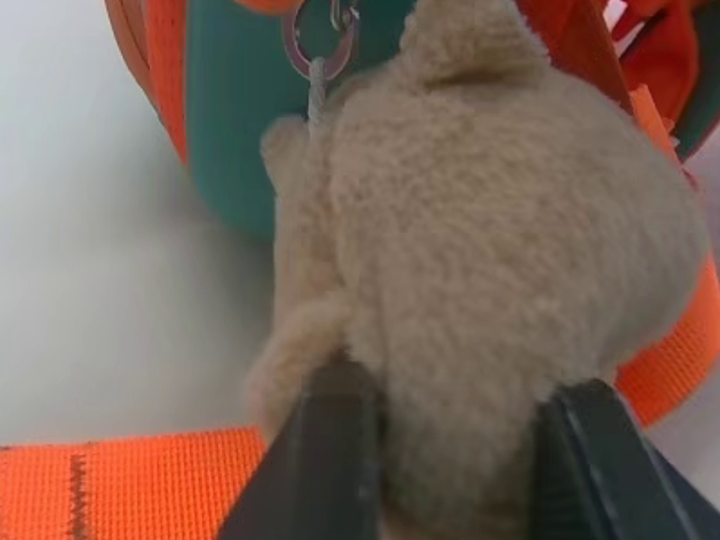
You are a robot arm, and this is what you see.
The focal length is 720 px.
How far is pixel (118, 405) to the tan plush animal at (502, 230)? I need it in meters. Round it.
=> I get 0.10 meters.
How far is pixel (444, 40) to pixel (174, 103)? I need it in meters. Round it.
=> I get 0.07 meters.
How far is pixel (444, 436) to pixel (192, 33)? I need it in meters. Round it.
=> I get 0.09 meters.
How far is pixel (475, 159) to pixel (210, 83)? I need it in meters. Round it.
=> I get 0.06 meters.
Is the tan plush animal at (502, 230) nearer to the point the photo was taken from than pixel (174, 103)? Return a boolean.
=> True
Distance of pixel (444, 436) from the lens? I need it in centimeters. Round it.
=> The camera is 8 centimeters from pixel (444, 436).
